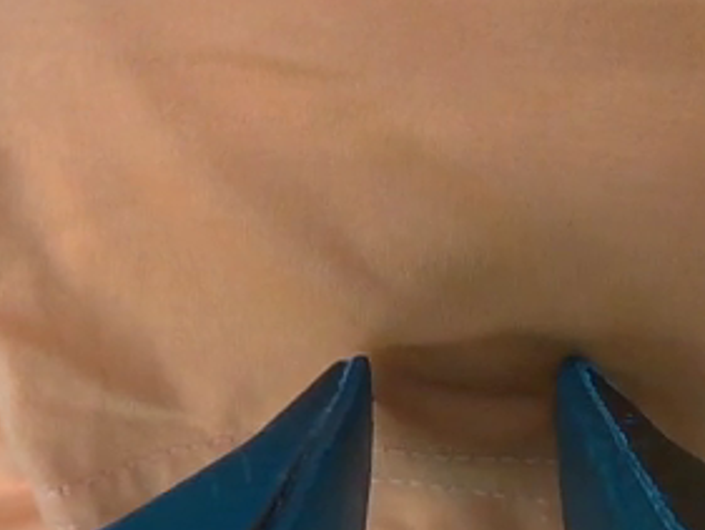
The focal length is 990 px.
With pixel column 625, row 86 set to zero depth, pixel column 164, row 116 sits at 2.8 centimeters.
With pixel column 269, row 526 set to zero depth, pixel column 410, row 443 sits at 7.6 centimeters.
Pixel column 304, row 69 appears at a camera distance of 14.9 centimeters.
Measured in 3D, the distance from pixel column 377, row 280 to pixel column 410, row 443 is 2.8 centimeters.
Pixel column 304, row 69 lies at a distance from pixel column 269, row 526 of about 8.1 centimeters.
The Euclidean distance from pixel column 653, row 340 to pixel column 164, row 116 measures 8.4 centimeters.
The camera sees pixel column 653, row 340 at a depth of 14.6 centimeters.
